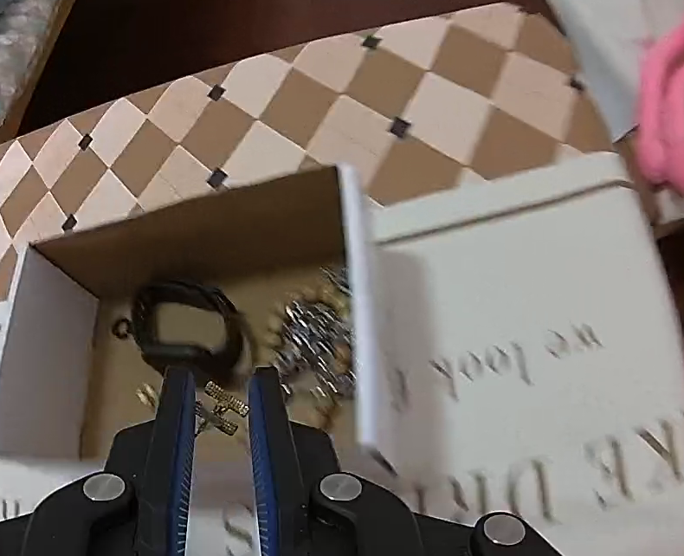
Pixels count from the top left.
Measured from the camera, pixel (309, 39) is 108.7 centimeters away.
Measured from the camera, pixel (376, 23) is 106.0 centimeters away.
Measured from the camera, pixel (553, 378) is 23.1 centimeters away.
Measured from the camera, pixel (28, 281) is 24.7 centimeters away.
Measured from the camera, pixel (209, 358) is 24.3 centimeters away.
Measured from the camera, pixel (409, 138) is 31.1 centimeters away.
